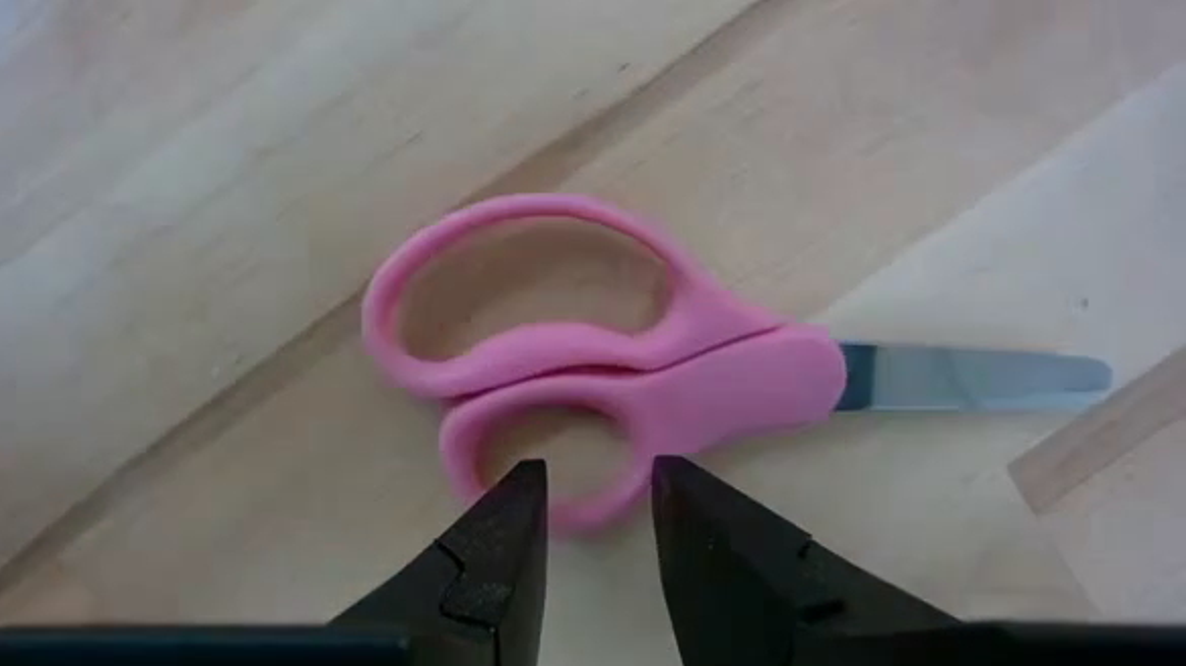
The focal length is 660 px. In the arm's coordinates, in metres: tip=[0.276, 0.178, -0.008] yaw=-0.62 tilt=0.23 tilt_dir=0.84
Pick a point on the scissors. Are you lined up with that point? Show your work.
Scissors: pixel (638, 374)
Where the gripper would land: (600, 478)
Error right in the image: about 0.006 m
Error up in the image: about 0.018 m
Image right, in the arm's axes = (cos(yaw), sin(yaw)) = (cos(-0.62), sin(-0.62)) = (0.814, -0.581)
Image up, in the arm's axes = (-sin(yaw), cos(yaw)) = (0.581, 0.814)
Move = error right * image right + error up * image up = 0.006 * (0.814, -0.581) + 0.018 * (0.581, 0.814) = (0.015, 0.011) m
Goal = tip + move = (0.276, 0.178) + (0.015, 0.011) = (0.291, 0.189) m
Distance to move = sqrt(0.015^2 + 0.011^2) = 0.019 m
Lined up (within 0.02 m)? 0.019 < 0.02, so yes
